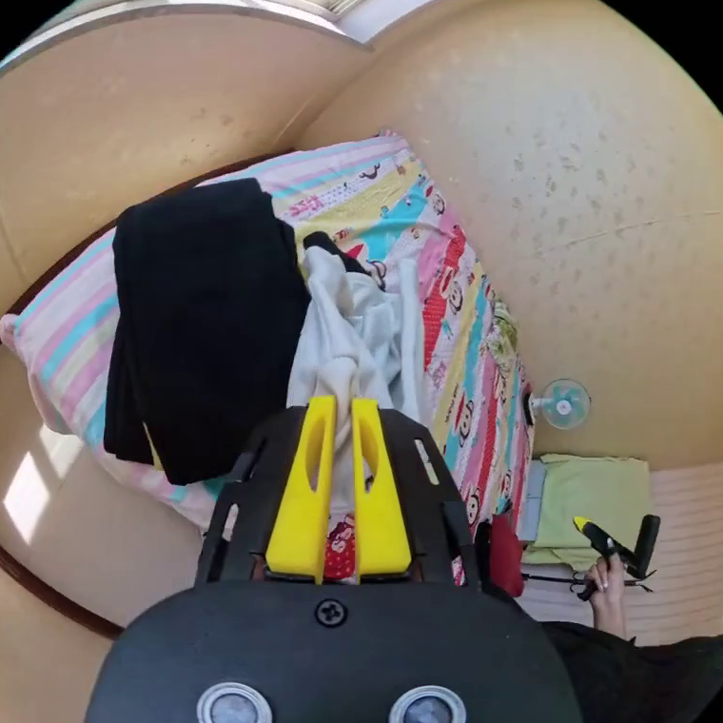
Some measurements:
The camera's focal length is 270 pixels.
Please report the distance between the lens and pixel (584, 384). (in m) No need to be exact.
1.62

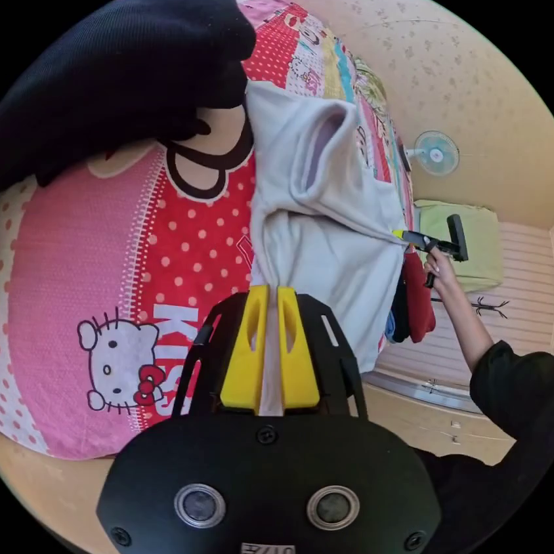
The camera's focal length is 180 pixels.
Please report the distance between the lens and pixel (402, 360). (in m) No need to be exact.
2.10

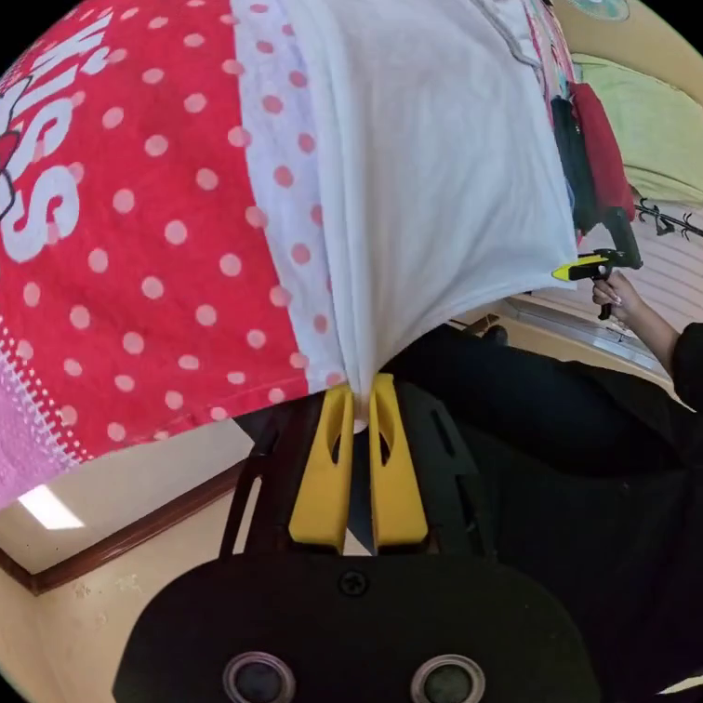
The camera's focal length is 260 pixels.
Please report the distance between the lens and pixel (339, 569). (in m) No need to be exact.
0.04

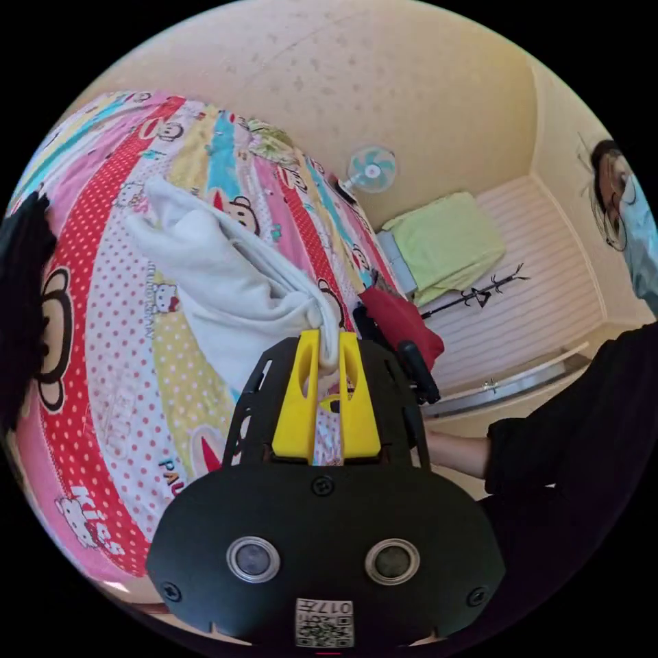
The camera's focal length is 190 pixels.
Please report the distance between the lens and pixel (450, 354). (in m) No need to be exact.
2.24

